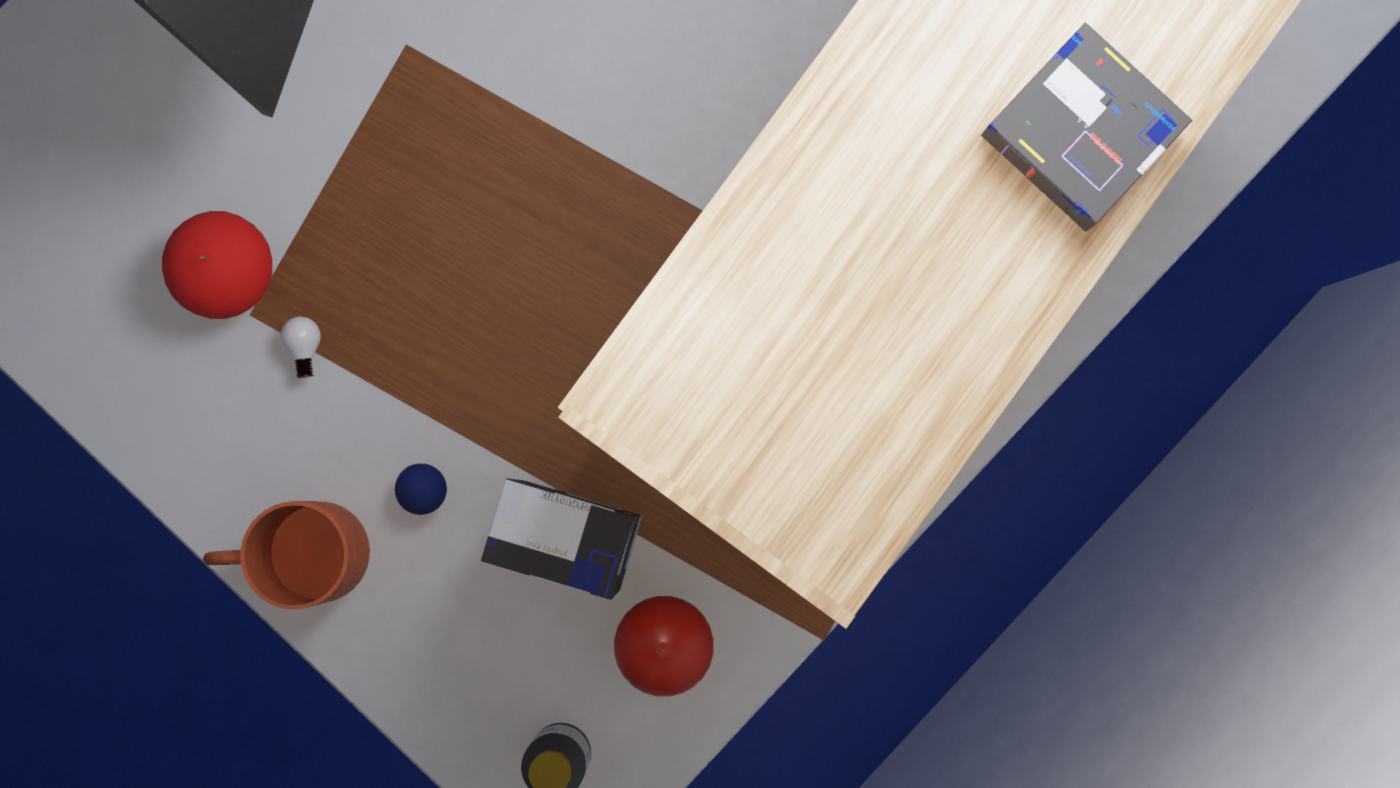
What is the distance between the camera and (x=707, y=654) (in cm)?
150.0

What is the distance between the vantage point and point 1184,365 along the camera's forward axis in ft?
8.125

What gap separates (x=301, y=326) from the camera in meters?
1.537

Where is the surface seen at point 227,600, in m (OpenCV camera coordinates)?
(-0.580, 0.254, 2.461)

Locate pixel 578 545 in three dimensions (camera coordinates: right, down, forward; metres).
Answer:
(-0.085, 0.106, 1.398)

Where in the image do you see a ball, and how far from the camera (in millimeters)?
(420, 489), 1519 millimeters

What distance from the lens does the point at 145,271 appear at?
5.145 feet

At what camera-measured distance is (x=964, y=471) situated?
156.0cm

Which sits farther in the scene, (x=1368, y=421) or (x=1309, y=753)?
(x=1368, y=421)

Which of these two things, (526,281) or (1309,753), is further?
(526,281)

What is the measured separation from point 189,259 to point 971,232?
0.650 metres

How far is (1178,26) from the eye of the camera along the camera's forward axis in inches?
44.35

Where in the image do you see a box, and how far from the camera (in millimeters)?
(1086, 127), 1091 millimeters

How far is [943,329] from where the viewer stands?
1.117 metres

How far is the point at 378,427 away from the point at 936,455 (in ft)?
1.933

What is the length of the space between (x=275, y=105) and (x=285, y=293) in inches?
6.89

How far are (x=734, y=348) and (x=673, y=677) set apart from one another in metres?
0.441

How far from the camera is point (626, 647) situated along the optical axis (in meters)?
1.493

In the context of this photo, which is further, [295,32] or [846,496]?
[295,32]
